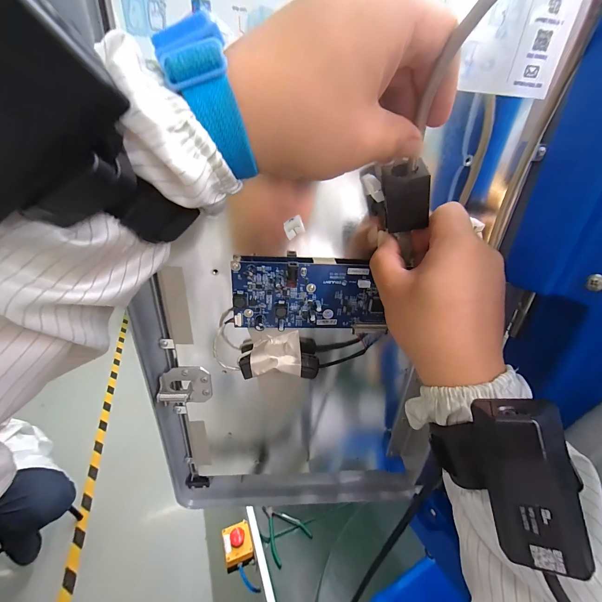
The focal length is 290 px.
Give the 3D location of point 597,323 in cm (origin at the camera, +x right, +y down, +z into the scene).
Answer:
(19.8, 1.5, 19.5)

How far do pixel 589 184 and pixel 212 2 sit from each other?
25.6 cm

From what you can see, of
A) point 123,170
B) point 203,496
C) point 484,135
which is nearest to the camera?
point 123,170

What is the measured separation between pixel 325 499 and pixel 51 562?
53.80 inches

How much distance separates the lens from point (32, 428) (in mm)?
1073

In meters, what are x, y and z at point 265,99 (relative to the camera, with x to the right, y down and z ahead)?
(-0.014, -0.081, 0.117)

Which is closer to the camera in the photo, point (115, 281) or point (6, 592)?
point (115, 281)

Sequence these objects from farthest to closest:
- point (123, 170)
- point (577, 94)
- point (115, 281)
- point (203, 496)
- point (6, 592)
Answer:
point (6, 592)
point (203, 496)
point (577, 94)
point (115, 281)
point (123, 170)

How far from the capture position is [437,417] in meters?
0.177

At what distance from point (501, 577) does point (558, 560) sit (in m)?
0.042

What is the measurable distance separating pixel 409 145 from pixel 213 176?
4.86 inches

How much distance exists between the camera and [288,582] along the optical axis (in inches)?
27.21

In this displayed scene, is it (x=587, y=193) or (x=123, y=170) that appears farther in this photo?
(x=587, y=193)

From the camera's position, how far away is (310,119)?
12.3cm

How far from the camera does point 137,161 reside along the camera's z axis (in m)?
0.111

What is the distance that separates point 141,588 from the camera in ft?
3.582

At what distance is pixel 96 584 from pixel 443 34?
1731 mm

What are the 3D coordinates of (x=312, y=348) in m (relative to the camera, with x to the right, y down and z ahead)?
(0.013, 0.053, 0.321)

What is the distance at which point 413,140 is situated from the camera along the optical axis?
0.579 ft

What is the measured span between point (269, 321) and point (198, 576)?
1.368m

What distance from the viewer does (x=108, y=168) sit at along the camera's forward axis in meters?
0.095

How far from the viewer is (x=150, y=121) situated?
102 millimetres

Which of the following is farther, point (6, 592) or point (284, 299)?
point (6, 592)
